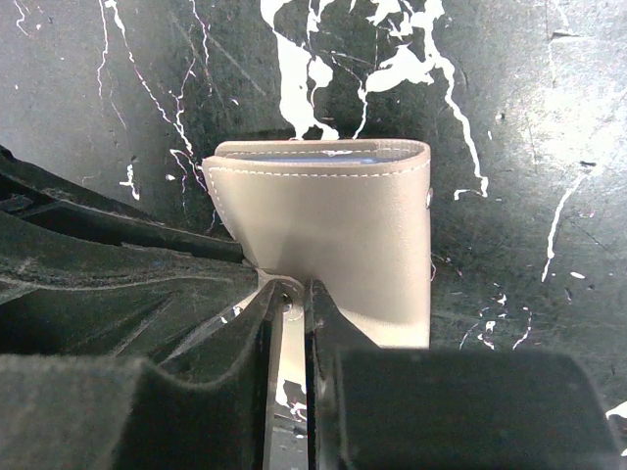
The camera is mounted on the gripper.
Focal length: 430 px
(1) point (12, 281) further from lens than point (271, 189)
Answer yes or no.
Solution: No
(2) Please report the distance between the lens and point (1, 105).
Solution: 17.0 cm, roughly.
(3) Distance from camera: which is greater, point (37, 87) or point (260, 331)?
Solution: Point (37, 87) is the more distant one.
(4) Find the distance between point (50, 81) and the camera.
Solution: Looks like 15.7 cm.
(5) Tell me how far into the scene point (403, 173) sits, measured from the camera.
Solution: I'd estimate 12.1 cm.
